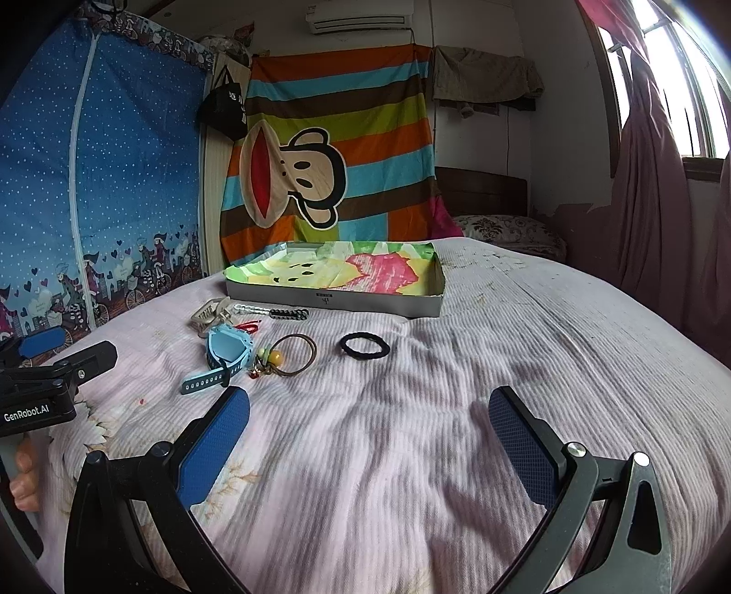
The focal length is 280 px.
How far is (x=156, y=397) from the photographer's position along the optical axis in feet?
0.663

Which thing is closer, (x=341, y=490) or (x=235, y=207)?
(x=341, y=490)

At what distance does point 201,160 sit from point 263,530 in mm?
1573

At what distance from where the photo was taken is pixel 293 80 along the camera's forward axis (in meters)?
1.366

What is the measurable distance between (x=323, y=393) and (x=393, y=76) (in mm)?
2032

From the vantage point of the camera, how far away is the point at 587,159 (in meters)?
0.903

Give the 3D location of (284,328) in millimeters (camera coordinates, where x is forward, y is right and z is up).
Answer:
(348, -106, -26)

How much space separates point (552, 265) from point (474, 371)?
396mm

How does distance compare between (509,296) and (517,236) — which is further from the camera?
(517,236)

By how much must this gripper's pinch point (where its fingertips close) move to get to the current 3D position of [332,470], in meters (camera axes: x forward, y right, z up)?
(0.033, -0.024, -0.070)

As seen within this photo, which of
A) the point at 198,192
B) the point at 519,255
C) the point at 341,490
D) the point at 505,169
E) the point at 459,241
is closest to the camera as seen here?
the point at 341,490

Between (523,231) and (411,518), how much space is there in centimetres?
141.9

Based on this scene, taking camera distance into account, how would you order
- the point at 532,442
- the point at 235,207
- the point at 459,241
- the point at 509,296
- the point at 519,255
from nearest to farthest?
the point at 532,442 < the point at 509,296 < the point at 519,255 < the point at 459,241 < the point at 235,207

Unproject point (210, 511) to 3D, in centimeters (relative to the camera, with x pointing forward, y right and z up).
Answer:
(11.7, -9.6, -12.4)

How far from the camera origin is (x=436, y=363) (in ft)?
0.877

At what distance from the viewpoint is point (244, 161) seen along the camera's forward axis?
4.553 feet

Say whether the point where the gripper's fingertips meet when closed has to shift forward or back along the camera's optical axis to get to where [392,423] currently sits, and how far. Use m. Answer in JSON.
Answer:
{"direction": "forward", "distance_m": 0.078}

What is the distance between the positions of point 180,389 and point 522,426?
26.6 cm

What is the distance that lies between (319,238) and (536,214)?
139.1 cm

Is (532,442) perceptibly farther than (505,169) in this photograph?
No

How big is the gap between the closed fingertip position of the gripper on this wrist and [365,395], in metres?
0.120

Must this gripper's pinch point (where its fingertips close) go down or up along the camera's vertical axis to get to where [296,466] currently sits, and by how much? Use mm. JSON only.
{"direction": "down", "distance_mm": 67}

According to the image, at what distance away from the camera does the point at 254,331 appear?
0.342 meters

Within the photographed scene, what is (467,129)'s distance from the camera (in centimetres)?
151.2

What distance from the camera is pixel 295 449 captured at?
173 millimetres

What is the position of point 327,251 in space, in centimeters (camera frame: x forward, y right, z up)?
(60.9, -8.9, 12.6)

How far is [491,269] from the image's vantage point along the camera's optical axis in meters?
0.500
